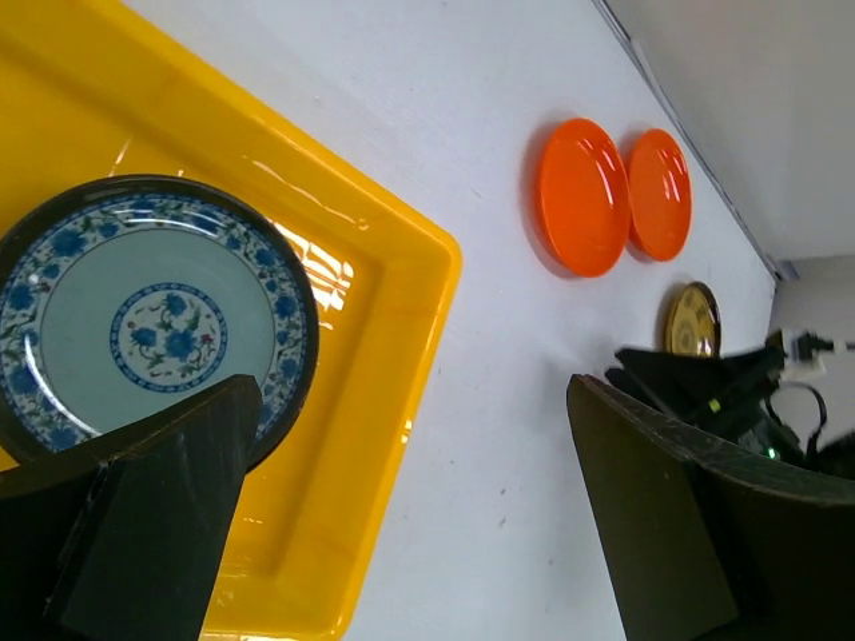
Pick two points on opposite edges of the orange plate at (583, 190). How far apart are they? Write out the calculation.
Real size ≈ 14.7 cm
Edges: (579, 119), (588, 275)
Size in pixels = √((588 − 579)² + (275 − 119)²) = 156 px
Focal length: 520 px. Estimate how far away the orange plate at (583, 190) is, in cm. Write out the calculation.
Depth = focal length × real size ÷ size in pixels = 520 × 14.7 ÷ 156 = 49.0 cm
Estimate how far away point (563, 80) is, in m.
0.497
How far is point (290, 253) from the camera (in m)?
0.281
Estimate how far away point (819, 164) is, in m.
0.683
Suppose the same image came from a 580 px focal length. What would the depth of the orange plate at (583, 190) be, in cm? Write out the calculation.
Depth = focal length × real size ÷ size in pixels = 580 × 14.7 ÷ 156 = 54.7 cm
